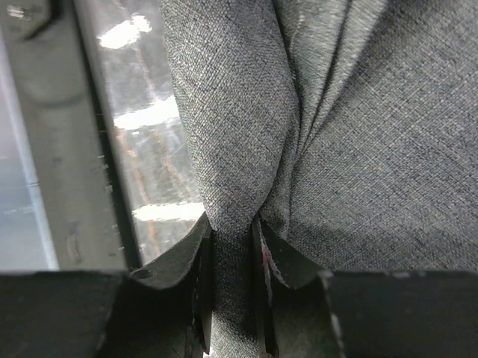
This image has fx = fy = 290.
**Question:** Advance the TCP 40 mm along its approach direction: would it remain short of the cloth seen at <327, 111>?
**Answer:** No

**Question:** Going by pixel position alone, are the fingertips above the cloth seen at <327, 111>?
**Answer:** No

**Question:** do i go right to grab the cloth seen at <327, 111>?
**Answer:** Yes

